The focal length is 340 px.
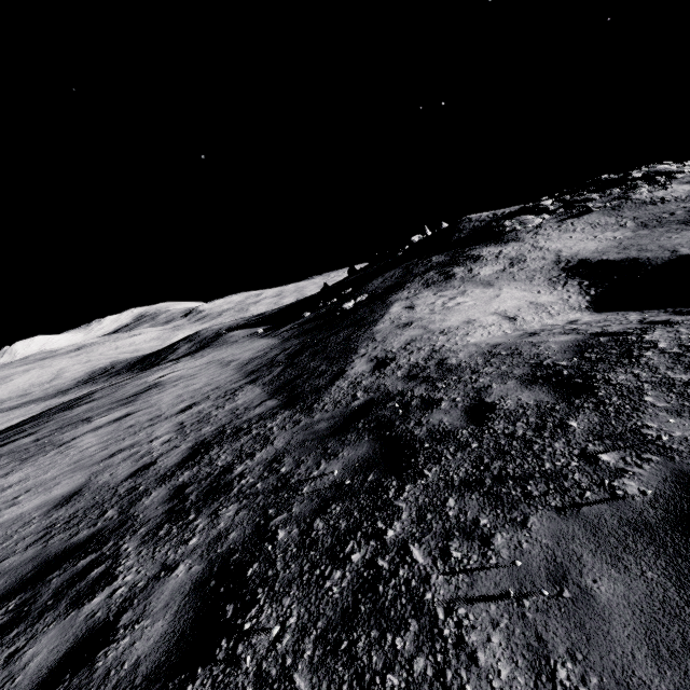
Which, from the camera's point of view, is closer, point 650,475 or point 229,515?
point 650,475

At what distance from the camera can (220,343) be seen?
107 ft

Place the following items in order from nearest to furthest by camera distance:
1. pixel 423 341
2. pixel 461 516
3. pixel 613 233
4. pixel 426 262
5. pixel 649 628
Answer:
pixel 649 628 < pixel 461 516 < pixel 423 341 < pixel 613 233 < pixel 426 262

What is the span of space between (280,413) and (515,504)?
16.6 feet

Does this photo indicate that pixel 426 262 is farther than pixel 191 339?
No

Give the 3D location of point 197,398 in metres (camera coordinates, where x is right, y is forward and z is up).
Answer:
(-4.65, 10.90, -1.69)

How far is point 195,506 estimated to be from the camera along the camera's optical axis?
4.17 metres

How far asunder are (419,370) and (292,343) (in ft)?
33.3

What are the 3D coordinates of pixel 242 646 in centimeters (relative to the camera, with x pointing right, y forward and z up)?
(-63, 211, -184)

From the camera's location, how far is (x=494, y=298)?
1212cm

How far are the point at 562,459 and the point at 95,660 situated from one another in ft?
12.2

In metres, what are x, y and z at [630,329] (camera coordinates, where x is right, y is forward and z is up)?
(4.55, 5.51, 0.25)

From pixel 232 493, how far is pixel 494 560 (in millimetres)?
3141

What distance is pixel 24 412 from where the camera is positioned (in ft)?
176

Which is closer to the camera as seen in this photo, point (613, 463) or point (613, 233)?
point (613, 463)

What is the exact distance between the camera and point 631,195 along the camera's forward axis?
22.7 metres

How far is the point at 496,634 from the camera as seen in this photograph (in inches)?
66.4

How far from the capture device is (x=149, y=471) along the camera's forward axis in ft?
19.5

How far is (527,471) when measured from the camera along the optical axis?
9.06 ft

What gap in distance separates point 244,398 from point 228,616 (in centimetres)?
719

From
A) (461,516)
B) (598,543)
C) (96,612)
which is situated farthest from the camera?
(96,612)

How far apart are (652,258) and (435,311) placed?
26.0 ft

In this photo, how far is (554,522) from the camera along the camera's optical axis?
2201 millimetres
